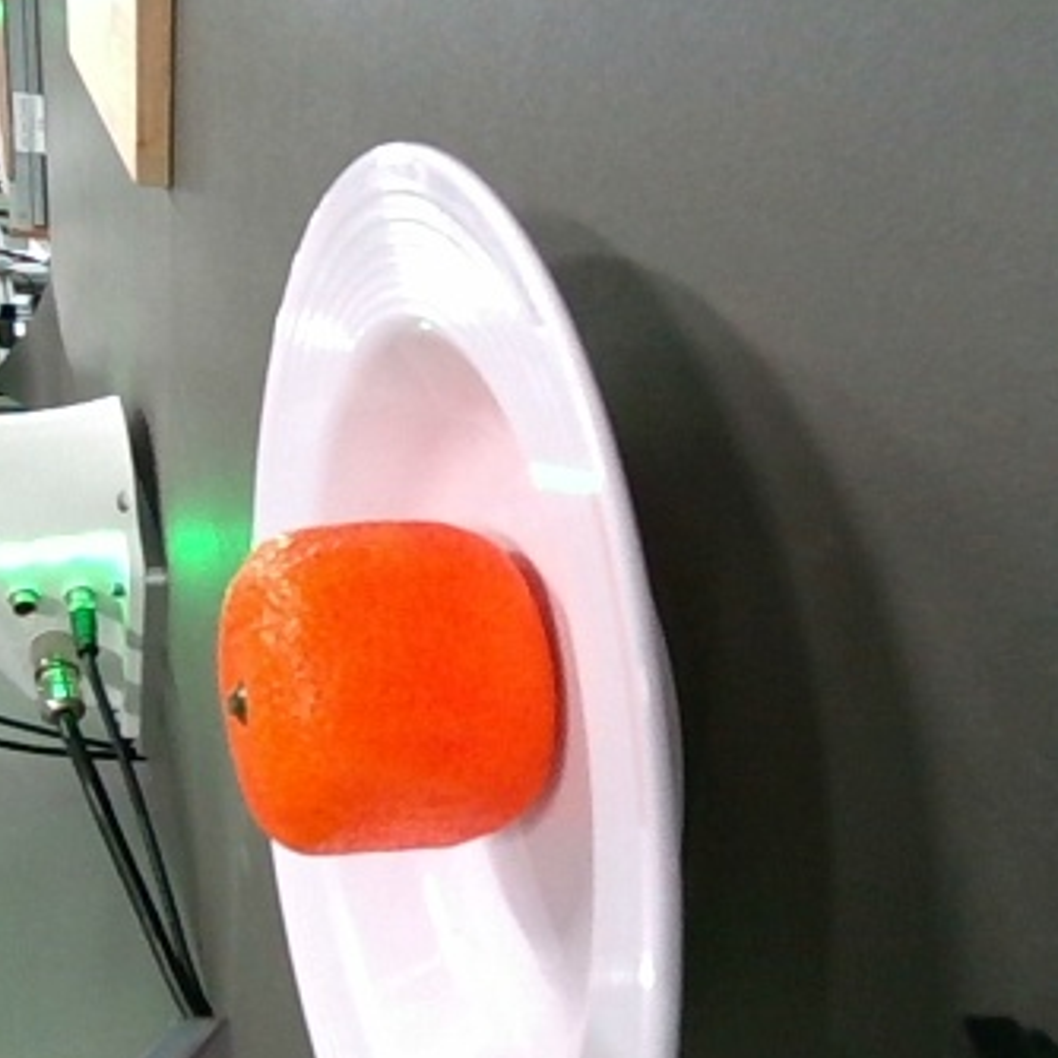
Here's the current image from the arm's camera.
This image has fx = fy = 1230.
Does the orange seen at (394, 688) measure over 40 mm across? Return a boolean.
True
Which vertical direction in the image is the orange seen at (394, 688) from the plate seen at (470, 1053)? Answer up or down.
Up.
